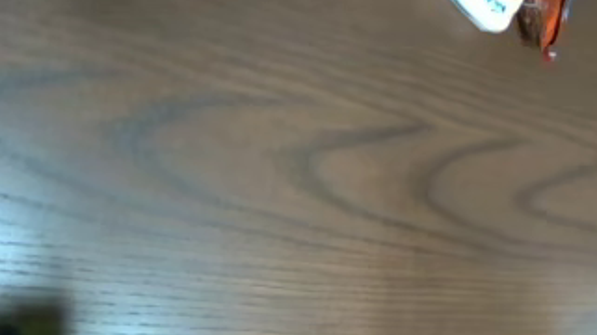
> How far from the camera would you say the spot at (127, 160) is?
0.357m
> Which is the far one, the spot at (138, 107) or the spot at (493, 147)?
the spot at (493, 147)
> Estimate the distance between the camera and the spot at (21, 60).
0.326m
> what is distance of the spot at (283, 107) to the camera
0.388m
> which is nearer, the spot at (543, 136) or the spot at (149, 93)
the spot at (149, 93)
